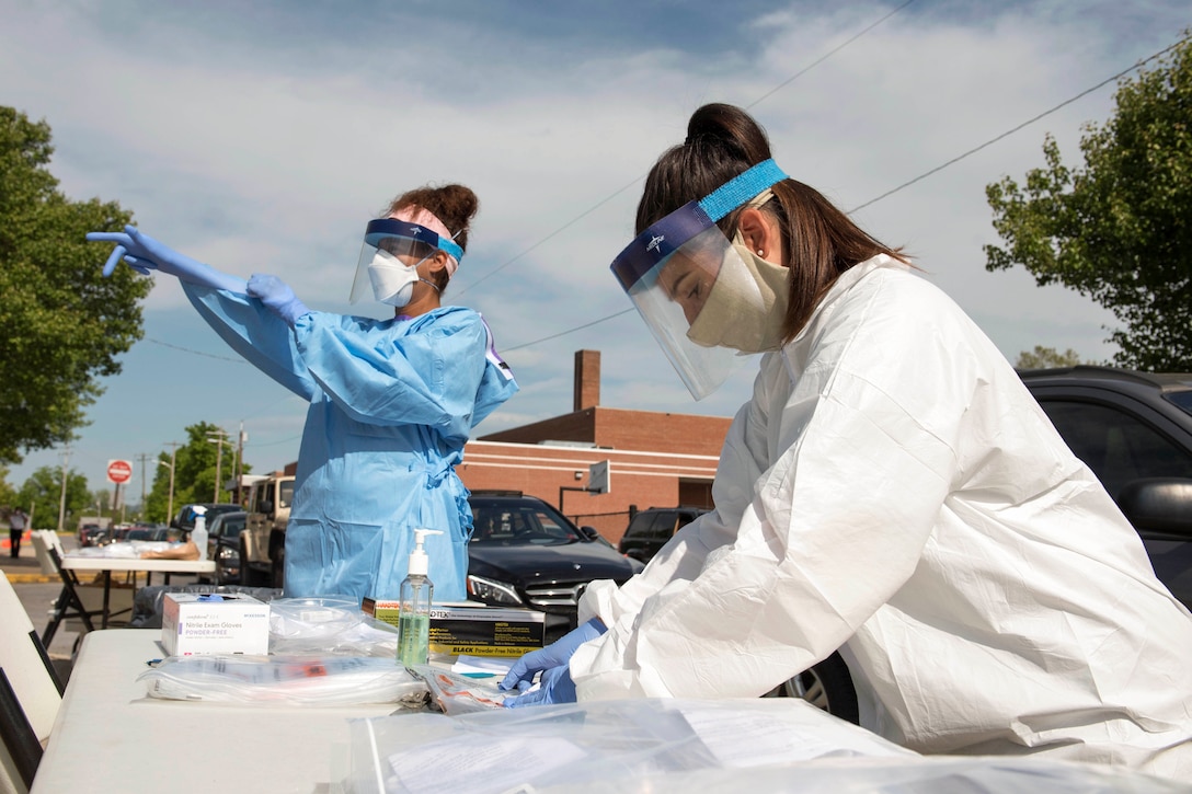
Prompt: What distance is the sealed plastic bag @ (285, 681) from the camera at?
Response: 142.8 cm, roughly.

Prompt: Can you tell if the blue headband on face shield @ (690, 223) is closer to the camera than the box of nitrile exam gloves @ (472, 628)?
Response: yes

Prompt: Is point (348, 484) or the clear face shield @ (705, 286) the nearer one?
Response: Pretty sure it's the clear face shield @ (705, 286).

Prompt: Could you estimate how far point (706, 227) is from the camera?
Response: The camera is 141.8 cm from point (706, 227).

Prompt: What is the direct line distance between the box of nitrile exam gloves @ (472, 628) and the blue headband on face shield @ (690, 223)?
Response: About 60.2 cm, straight-line.

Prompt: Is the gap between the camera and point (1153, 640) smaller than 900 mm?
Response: no

